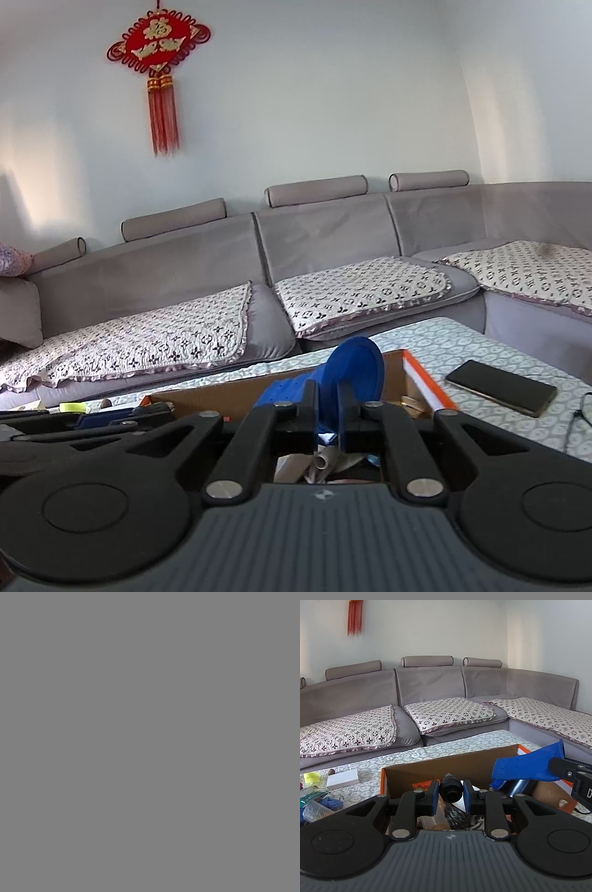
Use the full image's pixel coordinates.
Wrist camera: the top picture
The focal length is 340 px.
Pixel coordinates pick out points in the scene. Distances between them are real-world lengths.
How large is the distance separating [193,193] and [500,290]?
1181mm

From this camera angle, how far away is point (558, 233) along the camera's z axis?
42.38 inches

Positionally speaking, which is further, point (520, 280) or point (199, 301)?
point (199, 301)

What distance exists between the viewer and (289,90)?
1311 millimetres

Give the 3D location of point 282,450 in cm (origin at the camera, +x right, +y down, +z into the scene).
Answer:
(-0.4, 4.2, 8.6)

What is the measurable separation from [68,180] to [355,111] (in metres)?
1.328

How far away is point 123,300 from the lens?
126.4 cm

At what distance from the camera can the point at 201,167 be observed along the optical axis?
1311 millimetres

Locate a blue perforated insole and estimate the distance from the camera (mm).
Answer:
[354, 373], 121 mm

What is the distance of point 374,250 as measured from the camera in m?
1.421

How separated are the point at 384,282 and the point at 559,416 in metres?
0.746

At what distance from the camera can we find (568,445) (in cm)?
19.1

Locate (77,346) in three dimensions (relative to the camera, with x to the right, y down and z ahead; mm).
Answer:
(-711, 150, 928)

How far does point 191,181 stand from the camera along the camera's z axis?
1314 mm

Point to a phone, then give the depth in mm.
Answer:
[502,387], 297 mm

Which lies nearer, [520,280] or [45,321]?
[520,280]

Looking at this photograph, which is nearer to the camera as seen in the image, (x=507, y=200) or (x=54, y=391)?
(x=54, y=391)

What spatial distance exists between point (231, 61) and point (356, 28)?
0.649 metres

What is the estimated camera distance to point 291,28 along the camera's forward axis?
1.243 metres
